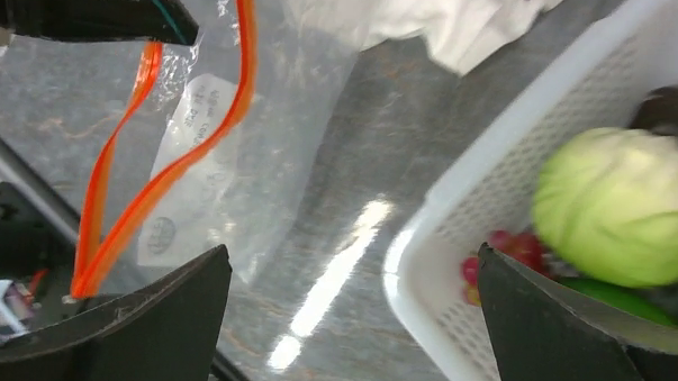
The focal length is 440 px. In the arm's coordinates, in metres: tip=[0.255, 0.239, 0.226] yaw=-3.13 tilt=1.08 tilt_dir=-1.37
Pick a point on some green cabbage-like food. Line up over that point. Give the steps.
Green cabbage-like food: at (623, 203)
Spot straight below the gripper: (422, 269)
Gap right in the image ≈ 0.109 m
Gap up in the image ≈ 0.032 m
Image right, in the arm's axes = (cos(yaw), sin(yaw)) = (cos(-3.13), sin(-3.13)) = (-1.000, -0.012)
Image up, in the arm's axes = (-sin(yaw), cos(yaw)) = (0.012, -1.000)
Move = gap right * image right + gap up * image up = 0.109 * (-1.000, -0.012) + 0.032 * (0.012, -1.000) = (-0.109, -0.033) m
Goal = tip + move = (0.255, 0.239) + (-0.109, -0.033) = (0.146, 0.206) m
Distance to move = sqrt((-0.109)^2 + (-0.033)^2) = 0.114 m
Lined up to begin with (within 0.02 m)? 0.114 >= 0.02, so no
